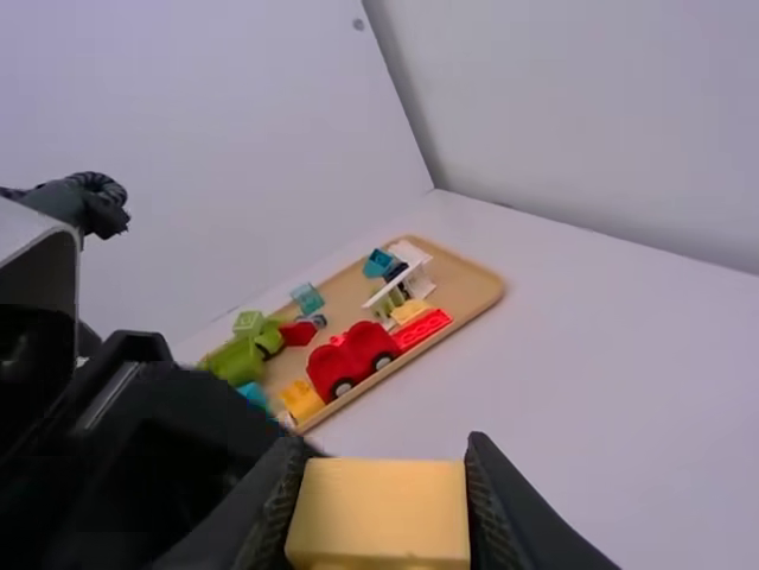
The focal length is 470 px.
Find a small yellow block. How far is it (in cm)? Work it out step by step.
Pixel: (404, 314)
Edge pixels: (394, 320), (423, 301)
Size in pixels = √((423 − 394)² + (320 − 301)²) = 35 px
True size ≈ 3.9 cm
Distance from the camera = focal length × true size ÷ size in pixels = 470 × 3.9 ÷ 35 = 52.4 cm
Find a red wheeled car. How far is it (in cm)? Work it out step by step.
Pixel: (368, 349)
Edge pixels: (312, 383), (387, 332)
Size in pixels = √((387 − 312)² + (383 − 332)²) = 91 px
True size ≈ 9.3 cm
Distance from the camera = focal length × true size ÷ size in pixels = 470 × 9.3 ÷ 91 = 48.0 cm
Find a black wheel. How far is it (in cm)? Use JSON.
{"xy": [344, 385], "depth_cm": 47.1}
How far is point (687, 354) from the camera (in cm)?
35.5
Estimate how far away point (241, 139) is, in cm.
70.3
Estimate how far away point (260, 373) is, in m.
0.550
